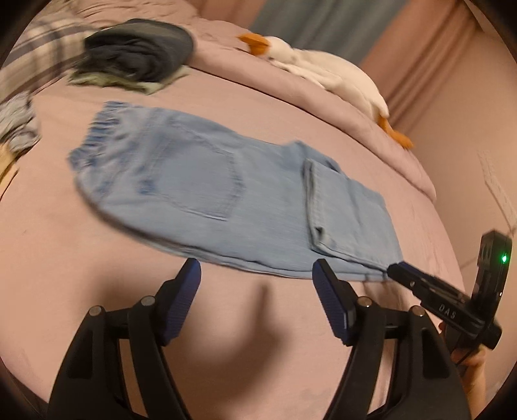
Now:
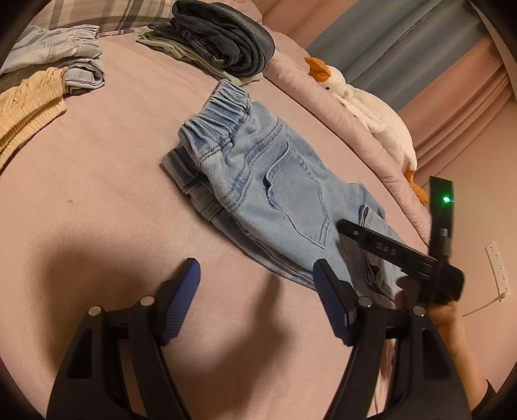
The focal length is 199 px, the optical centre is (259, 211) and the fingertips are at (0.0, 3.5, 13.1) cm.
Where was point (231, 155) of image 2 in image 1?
[103, 164]
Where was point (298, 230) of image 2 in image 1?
[184, 208]
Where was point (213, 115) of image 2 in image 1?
[88, 139]
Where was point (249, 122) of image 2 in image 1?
[119, 130]
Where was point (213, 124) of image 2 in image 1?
[87, 146]
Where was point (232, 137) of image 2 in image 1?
[101, 149]
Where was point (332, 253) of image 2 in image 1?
[243, 223]
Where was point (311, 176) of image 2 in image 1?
[218, 150]
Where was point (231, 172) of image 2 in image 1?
[101, 177]
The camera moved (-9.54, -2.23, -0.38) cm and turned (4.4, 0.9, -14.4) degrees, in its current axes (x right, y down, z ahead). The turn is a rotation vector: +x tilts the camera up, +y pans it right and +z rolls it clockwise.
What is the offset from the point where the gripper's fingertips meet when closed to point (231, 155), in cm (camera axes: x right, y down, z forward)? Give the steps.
In image 1: (103, 164)
Lens distortion: too large to triangulate
Depth: about 11.9 cm
Right of the camera: about -1.7 cm
Down from the camera: about -3.5 cm
From the fingertips = (right, down, depth) - fingertips = (-1.7, -3.5, 11.9) - (0.0, 3.5, 13.1) = (-1.7, -7.0, -1.2) cm
Between the fingers? no
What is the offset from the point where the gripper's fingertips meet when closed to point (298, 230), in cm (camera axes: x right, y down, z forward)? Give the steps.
In image 1: (184, 208)
Lens distortion: small
With the camera's turn undone = (184, 208) rotated by (-4.4, -0.9, 14.4) degrees = (182, 204)
Parallax in x = 182 - 298 = -116 px
Pixels from centre = 182 - 259 = -77 px
Depth = (focal length * move right - pixels from centre * move ahead) / parallax = (199 * (-9.54) - (-77) * (-0.38)) / (-116) = (-1898.46 - 29.26) / (-116) = -1927.72 / (-116) = 16.6 cm
Right of the camera = (x - centre x) * depth / focal length = (298 - 259) * 16.6 / 199 = 3.3 cm
Down from the camera = (y - centre y) * depth / focal length = (230 - 211) * 16.6 / 199 = 1.6 cm
From the fingertips = (right, down, depth) - fingertips = (3.3, 1.6, 16.6) - (0.0, 3.5, 13.1) = (3.3, -1.9, 3.5) cm
Between the fingers? no
